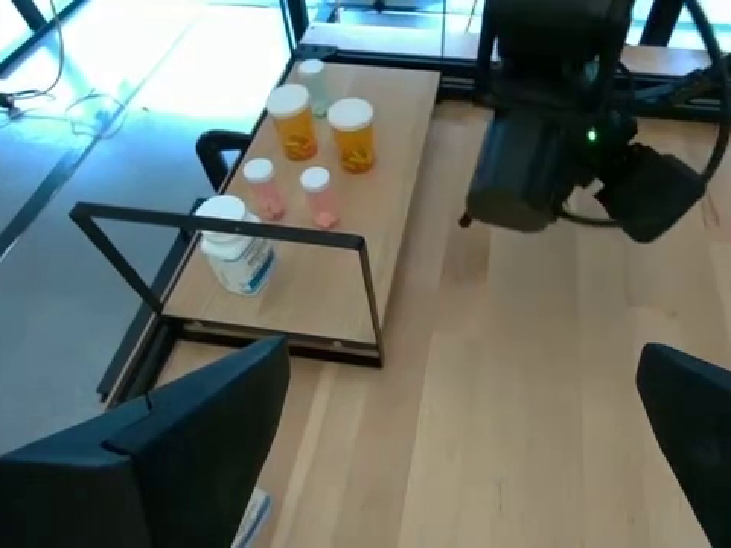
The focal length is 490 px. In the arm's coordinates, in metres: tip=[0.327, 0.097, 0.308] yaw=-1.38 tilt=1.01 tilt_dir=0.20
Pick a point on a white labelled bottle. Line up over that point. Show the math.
White labelled bottle: pixel (239, 250)
Going straight down, the gripper lands: below the image
Offset right in the image ≈ -0.159 m
Offset up in the image ≈ 0.213 m
Image right, in the arm's axes = (cos(yaw), sin(yaw)) = (cos(-1.38), sin(-1.38)) = (0.190, -0.982)
Image up, in the arm's axes = (-sin(yaw), cos(yaw)) = (0.982, 0.190)
Move = offset right · image right + offset up · image up = -0.159 · (0.190, -0.982) + 0.213 · (0.982, 0.190) = (0.179, 0.197) m
New position = tip + move = (0.327, 0.097) + (0.179, 0.197) = (0.506, 0.294) m
Length of the move = √(0.179² + 0.197²) = 0.266 m
Lined up to begin with (within 0.02 m)? 0.266 ≥ 0.02, so no
